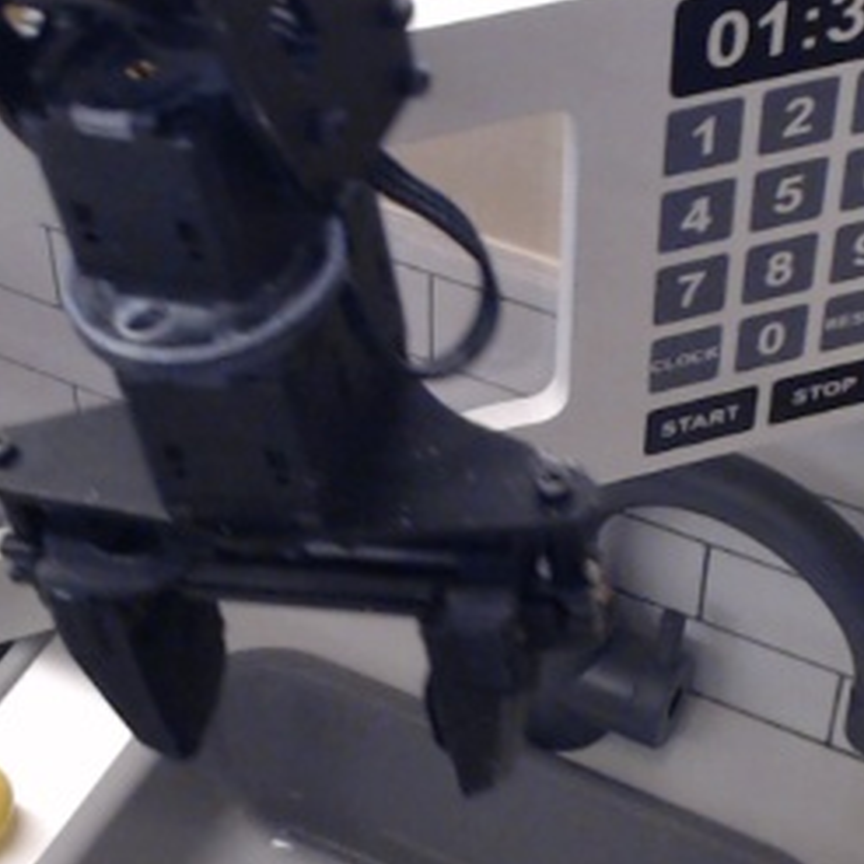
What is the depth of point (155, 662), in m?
0.36
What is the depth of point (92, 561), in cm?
34.4
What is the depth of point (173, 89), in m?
0.27
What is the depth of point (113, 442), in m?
0.34
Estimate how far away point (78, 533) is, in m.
0.34
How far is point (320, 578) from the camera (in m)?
0.34
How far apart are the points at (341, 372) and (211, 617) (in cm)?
8.2
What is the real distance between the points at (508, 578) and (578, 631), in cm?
1.6
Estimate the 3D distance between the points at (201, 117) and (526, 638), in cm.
11.0
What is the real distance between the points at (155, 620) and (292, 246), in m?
0.09
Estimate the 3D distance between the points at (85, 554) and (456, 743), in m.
0.07
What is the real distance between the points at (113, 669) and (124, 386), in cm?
6.9
